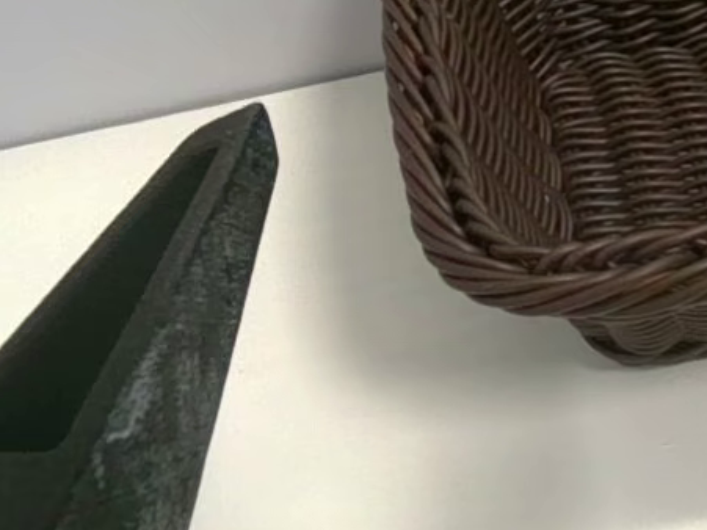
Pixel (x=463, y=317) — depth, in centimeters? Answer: 34.2 centimeters
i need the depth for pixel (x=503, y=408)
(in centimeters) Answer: 31.6 centimeters
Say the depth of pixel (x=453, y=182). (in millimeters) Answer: 242 millimeters
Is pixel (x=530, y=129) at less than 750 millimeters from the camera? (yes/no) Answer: yes
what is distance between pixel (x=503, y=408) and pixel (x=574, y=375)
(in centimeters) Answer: 2.4 centimeters
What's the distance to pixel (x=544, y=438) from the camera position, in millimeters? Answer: 306 millimeters
